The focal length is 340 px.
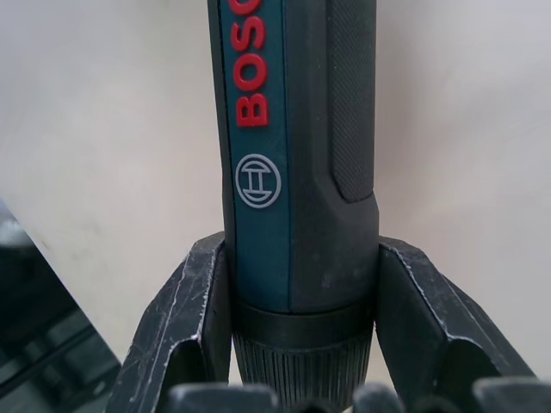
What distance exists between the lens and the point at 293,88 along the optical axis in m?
0.063

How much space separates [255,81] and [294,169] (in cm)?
1.8

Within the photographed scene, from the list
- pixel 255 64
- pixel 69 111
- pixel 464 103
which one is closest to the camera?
pixel 255 64

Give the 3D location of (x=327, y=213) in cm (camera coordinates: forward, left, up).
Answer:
(6.8, -1.0, -0.2)

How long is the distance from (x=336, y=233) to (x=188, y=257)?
1.32 inches

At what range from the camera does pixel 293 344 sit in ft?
0.242

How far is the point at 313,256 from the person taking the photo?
2.74 inches

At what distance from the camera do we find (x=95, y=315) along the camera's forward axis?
0.484 ft

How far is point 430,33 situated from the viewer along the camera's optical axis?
0.324ft

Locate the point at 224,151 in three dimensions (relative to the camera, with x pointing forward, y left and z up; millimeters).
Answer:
(71, 11, 11)

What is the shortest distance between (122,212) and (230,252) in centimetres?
7.6

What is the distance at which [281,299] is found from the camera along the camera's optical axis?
0.072m

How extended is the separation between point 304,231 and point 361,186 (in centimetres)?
1.6

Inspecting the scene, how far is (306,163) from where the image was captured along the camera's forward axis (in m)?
0.065

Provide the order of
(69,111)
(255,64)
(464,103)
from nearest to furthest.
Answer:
(255,64) < (464,103) < (69,111)

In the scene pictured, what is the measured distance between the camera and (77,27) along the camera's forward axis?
0.124 metres

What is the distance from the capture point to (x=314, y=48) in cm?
6.2

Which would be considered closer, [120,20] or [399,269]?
[399,269]

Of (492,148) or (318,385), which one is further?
(492,148)

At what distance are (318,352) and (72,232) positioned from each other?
0.388 feet

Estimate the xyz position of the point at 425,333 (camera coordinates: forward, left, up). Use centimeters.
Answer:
(6.2, -2.7, -2.3)

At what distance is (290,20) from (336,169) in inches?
1.13

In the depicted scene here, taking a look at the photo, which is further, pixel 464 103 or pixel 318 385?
pixel 464 103
